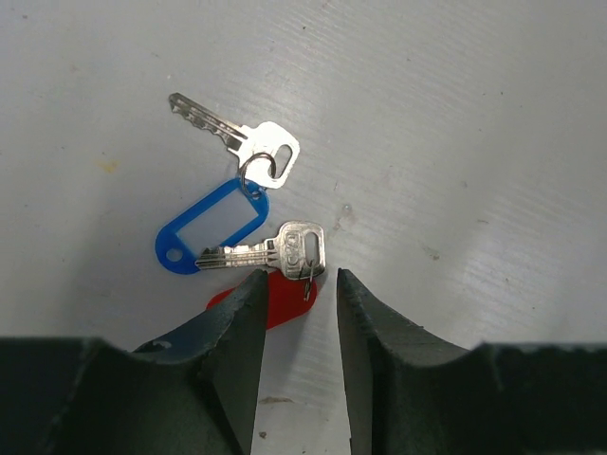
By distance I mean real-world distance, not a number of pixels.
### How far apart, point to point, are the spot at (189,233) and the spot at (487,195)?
13.7 cm

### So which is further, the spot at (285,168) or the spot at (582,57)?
The spot at (582,57)

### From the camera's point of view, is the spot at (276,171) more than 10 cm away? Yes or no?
Yes

